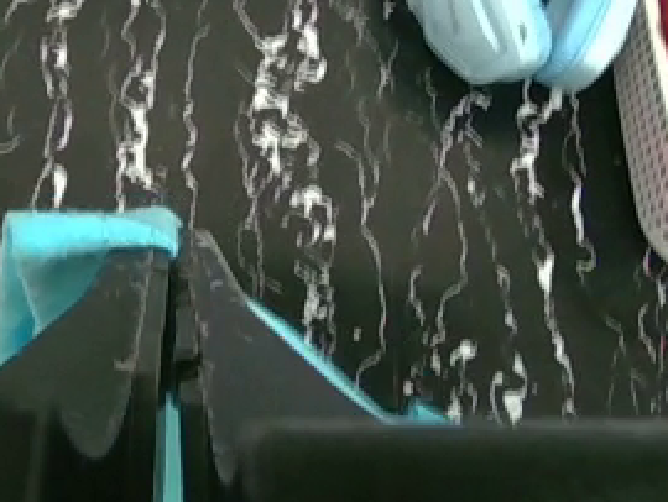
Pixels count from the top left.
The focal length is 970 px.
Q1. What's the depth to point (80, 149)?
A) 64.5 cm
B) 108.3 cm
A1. A) 64.5 cm

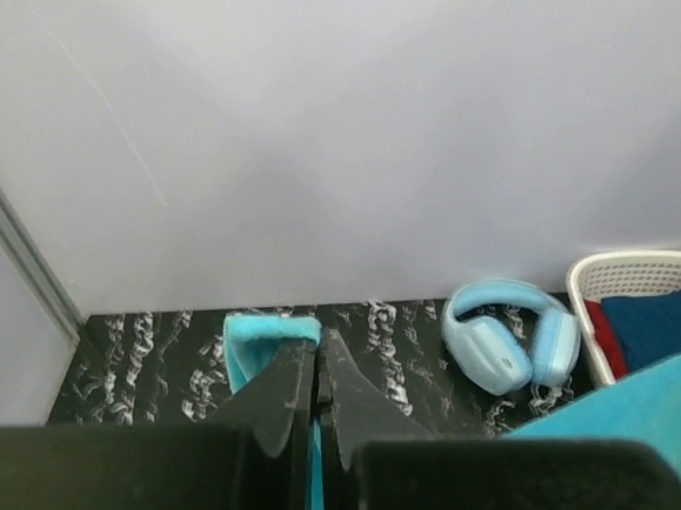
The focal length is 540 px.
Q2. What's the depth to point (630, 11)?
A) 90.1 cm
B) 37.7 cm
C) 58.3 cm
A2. C) 58.3 cm

